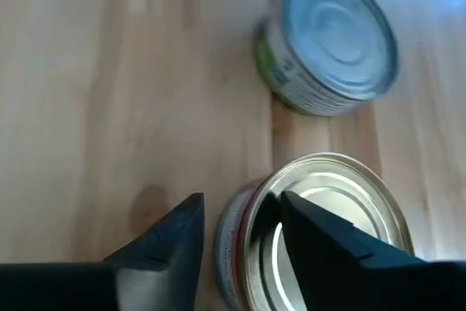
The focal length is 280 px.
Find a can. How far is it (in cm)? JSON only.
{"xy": [327, 43], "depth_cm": 15.2}
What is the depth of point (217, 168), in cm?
14.8
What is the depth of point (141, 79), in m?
0.144
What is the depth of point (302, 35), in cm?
14.6
